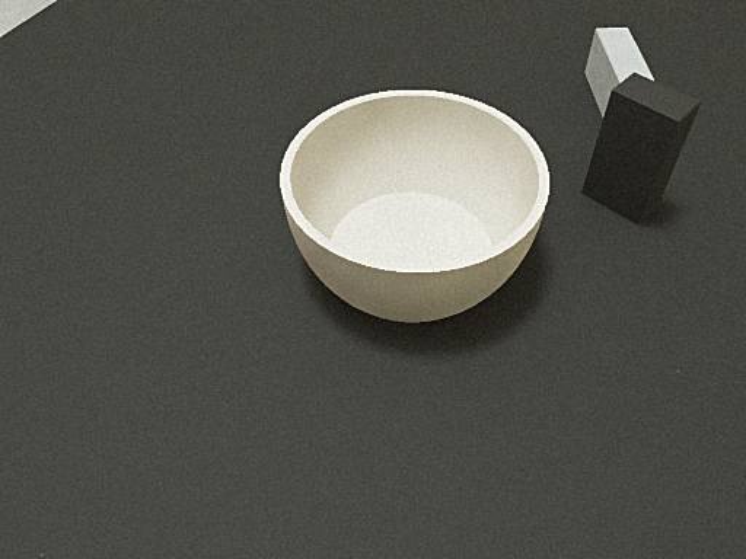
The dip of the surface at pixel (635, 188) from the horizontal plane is 90 degrees.
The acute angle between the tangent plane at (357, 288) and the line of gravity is 9 degrees.
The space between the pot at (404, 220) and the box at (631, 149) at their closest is 5 cm.
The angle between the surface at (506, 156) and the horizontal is 83 degrees.
